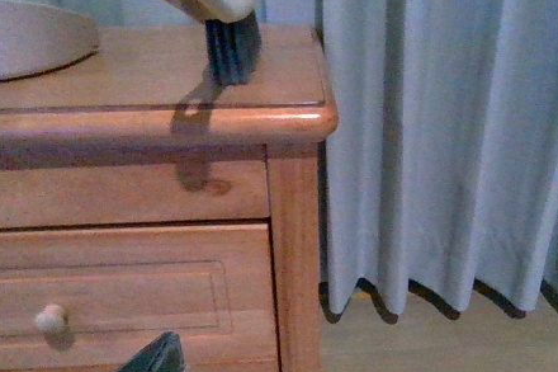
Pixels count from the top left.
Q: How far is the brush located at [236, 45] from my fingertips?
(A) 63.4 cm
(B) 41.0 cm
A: B
